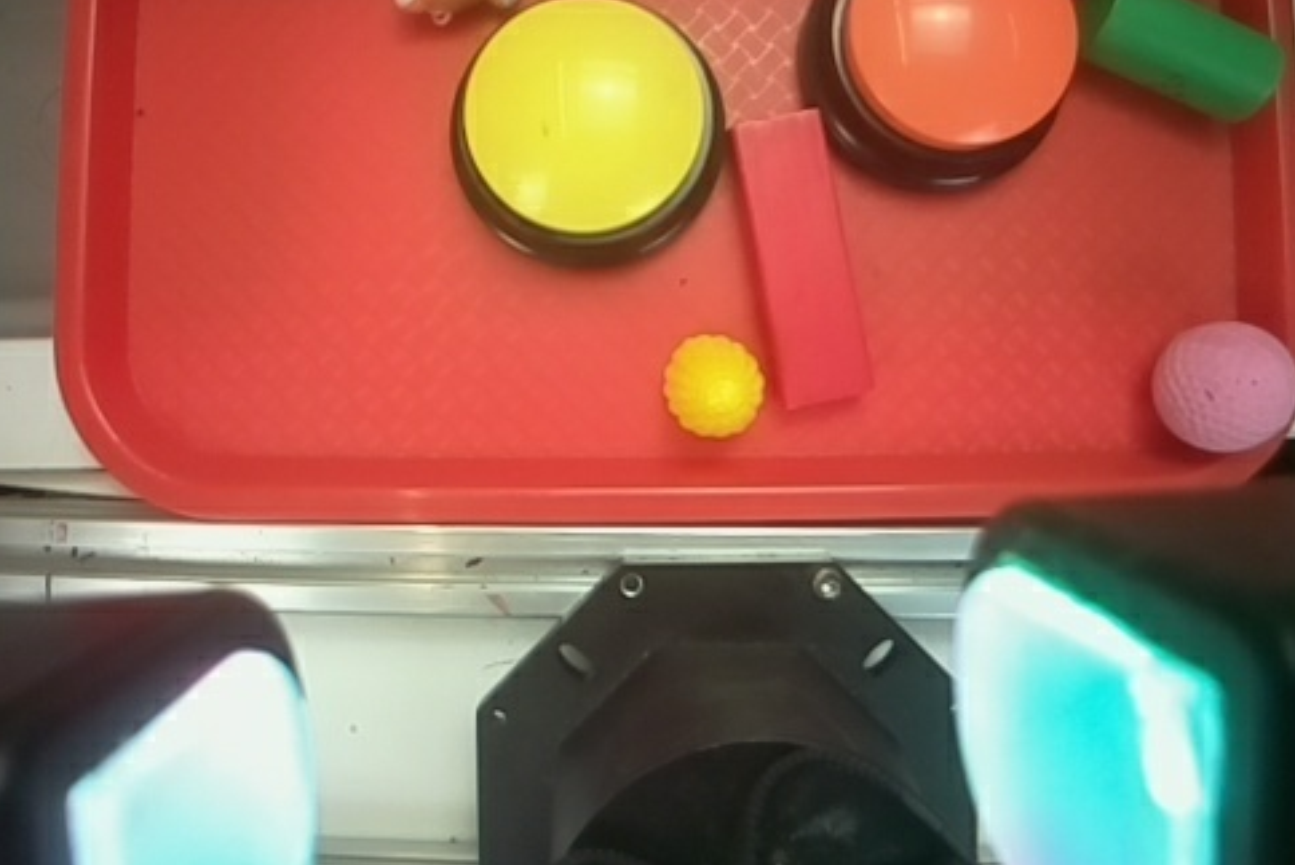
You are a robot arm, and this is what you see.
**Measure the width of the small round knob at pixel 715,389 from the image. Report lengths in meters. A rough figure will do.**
Best guess: 0.03 meters.

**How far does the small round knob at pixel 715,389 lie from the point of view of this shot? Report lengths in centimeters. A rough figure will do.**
About 27 centimeters from the camera.

